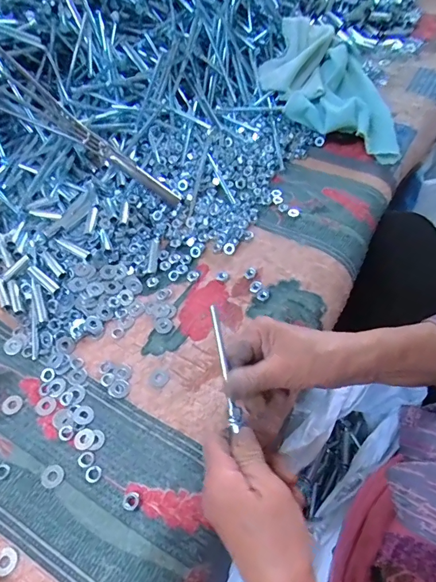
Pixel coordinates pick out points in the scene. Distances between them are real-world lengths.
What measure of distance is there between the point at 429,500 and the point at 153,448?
0.23 m

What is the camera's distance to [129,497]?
13.40 inches

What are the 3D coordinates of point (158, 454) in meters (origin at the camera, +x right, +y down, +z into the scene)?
(-0.054, 0.149, 0.365)

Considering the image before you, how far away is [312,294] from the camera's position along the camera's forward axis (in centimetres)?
45.8

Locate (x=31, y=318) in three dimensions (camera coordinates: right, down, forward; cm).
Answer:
(-20.3, 3.0, 43.6)

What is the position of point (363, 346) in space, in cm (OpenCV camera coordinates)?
(11.9, 4.5, 32.9)

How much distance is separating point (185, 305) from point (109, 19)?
18.07 inches

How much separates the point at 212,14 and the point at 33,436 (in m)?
0.63

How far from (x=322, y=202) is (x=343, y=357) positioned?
270 mm

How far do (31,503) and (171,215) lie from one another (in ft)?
1.13

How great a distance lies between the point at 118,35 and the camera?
23.52 inches

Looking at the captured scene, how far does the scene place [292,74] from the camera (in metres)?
0.61

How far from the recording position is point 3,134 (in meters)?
0.56

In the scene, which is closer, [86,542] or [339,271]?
[86,542]

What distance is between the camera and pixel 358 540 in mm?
354

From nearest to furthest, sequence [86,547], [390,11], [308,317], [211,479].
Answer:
[211,479] → [86,547] → [308,317] → [390,11]

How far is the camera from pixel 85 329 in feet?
1.41

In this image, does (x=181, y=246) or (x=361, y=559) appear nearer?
(x=361, y=559)

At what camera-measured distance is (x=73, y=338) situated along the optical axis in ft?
1.40

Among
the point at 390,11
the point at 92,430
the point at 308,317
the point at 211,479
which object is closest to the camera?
the point at 211,479

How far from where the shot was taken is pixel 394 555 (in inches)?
11.90

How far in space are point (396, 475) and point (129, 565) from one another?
0.22 metres
